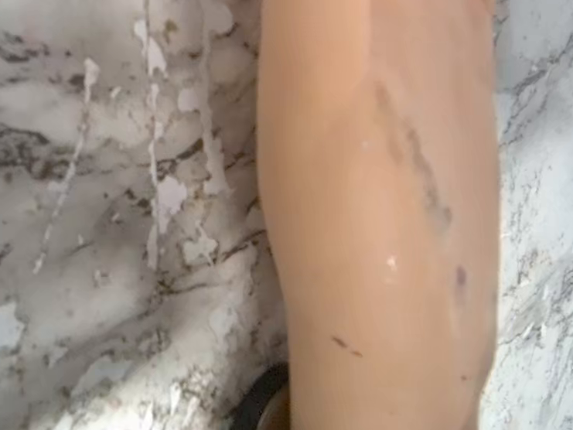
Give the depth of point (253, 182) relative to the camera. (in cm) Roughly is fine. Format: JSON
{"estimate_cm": 14}

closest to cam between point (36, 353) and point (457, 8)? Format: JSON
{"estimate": "point (36, 353)"}

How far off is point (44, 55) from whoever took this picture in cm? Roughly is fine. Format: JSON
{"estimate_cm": 9}

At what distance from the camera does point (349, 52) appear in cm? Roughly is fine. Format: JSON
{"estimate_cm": 11}

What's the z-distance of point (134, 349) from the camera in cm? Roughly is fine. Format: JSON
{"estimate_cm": 11}

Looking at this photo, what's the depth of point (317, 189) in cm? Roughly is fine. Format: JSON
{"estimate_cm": 11}

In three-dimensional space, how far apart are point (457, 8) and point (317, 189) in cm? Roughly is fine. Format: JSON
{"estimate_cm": 6}

